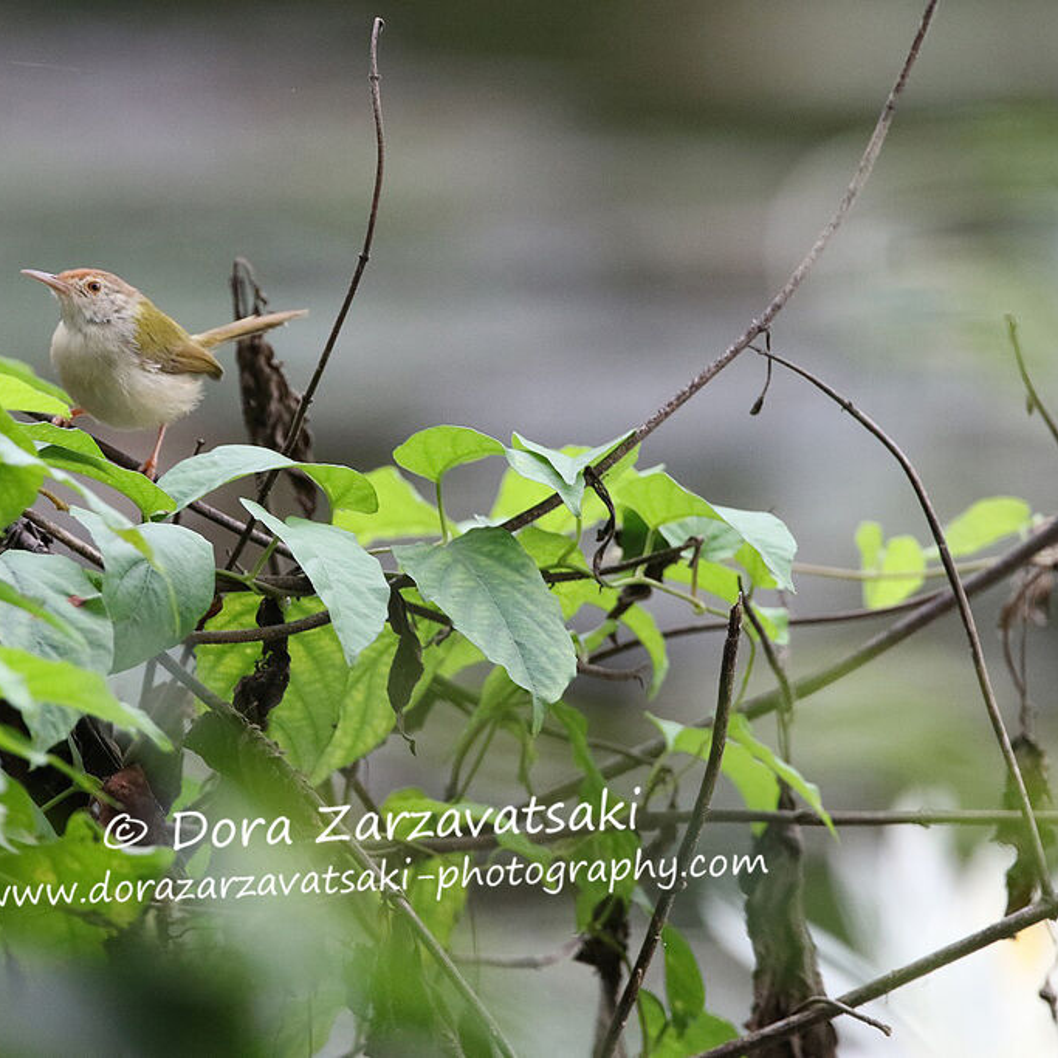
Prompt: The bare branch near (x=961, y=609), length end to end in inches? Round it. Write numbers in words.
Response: ten inches

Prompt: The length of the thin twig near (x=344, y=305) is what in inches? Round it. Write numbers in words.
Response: ten inches

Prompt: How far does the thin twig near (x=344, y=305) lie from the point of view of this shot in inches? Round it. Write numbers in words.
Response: twenty-nine inches

